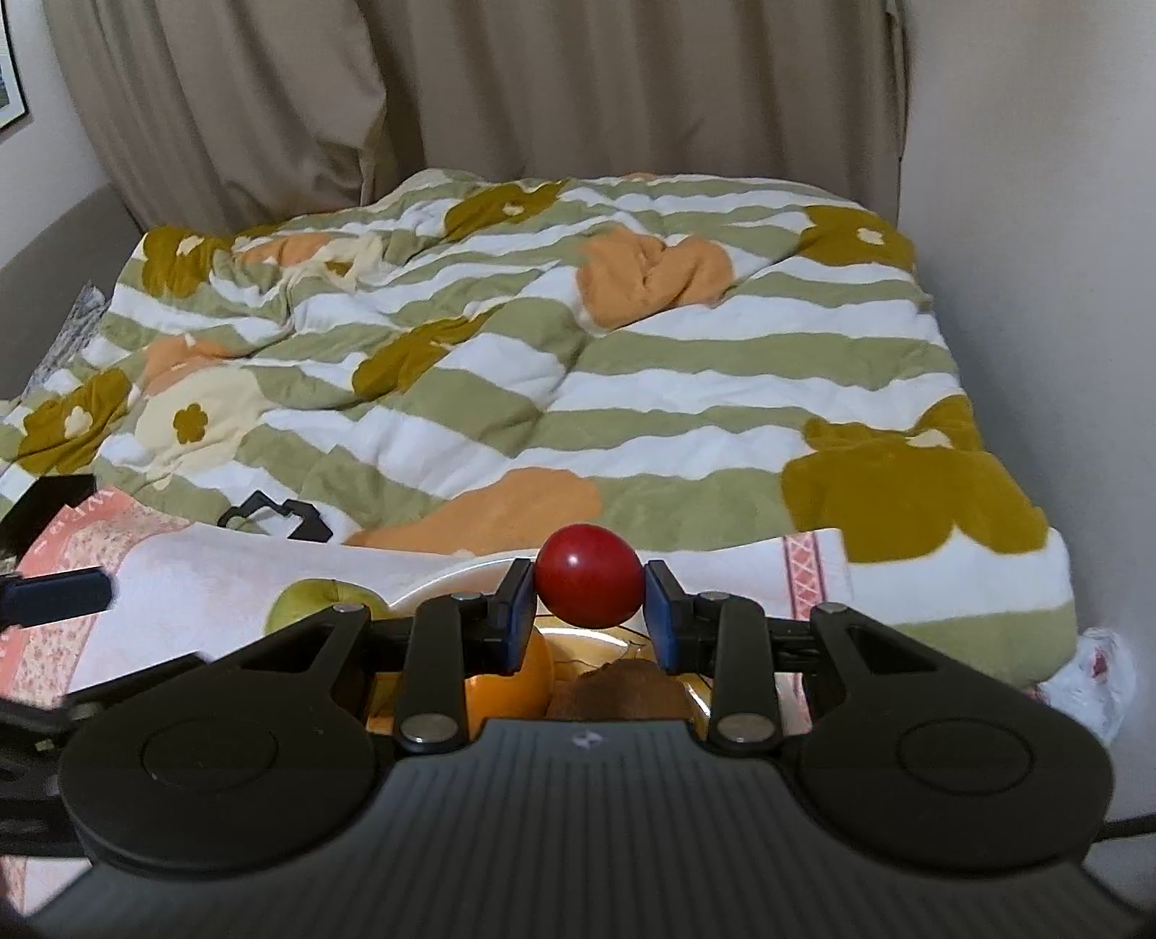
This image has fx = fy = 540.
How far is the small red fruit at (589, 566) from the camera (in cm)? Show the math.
Real size ≈ 2.7 cm
Endpoints: (589, 524), (589, 628)
Apparent size = 628 - 524 = 104 px
Depth = focal length * real size / apparent size = 540 * 2.7 / 104 = 14.0 cm
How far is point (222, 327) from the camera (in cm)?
80.6
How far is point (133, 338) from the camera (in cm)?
83.6
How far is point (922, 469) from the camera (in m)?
0.356
